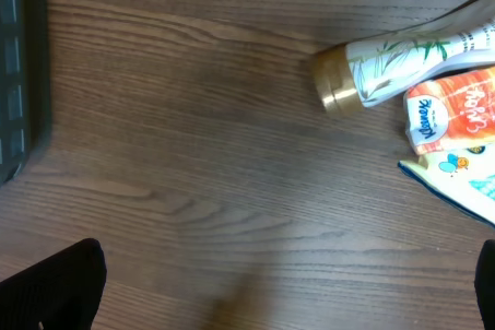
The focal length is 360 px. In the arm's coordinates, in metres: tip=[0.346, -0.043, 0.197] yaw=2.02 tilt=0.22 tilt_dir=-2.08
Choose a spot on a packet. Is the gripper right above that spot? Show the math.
Packet: at (471, 109)
Spot straight below the gripper: (315, 107)
Error right in the picture: about 0.105 m
Error up in the picture: about 0.010 m
Picture right, in the arm's axes = (cos(yaw), sin(yaw)) = (cos(2.02), sin(2.02)) = (-0.434, 0.901)
Picture up, in the arm's axes = (-sin(yaw), cos(yaw)) = (-0.901, -0.434)
Move = error right * picture right + error up * picture up = 0.105 * (-0.434, 0.901) + 0.010 * (-0.901, -0.434) = (-0.055, 0.090) m
New position = tip + move = (0.346, -0.043) + (-0.055, 0.090) = (0.291, 0.047) m
Length of the move = sqrt((-0.055)^2 + 0.090^2) = 0.105 m
Lined up (within 0.02 m)? 0.105 >= 0.02, so no
